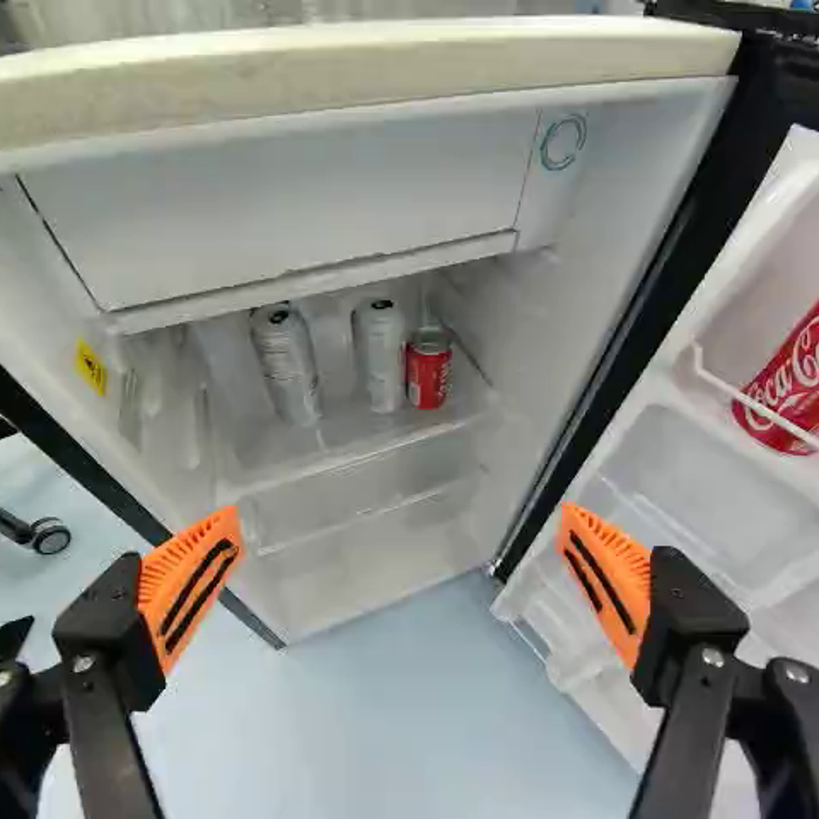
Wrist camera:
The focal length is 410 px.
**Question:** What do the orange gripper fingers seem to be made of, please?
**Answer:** Flexible plastic or rubber

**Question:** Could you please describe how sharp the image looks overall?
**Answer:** The image is slightly soft and grainy, though the main objects are still recognisable.

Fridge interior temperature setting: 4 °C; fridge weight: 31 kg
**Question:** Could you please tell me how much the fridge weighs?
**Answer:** 31 kg

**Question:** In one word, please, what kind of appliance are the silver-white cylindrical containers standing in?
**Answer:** Fridge

**Question:** depth from camera for the small red can near <427, 369>
Round it.
**Answer:** It's roughly 51 centimetres from the lens.

**Question:** How far does the small red can near <427, 369> extend at its longest? Round it.
**Answer:** Maybe 11 centimetres.

**Question:** What's the small red can near <427, 369>'s width? Round it.
**Answer:** Looks like 6 centimetres.

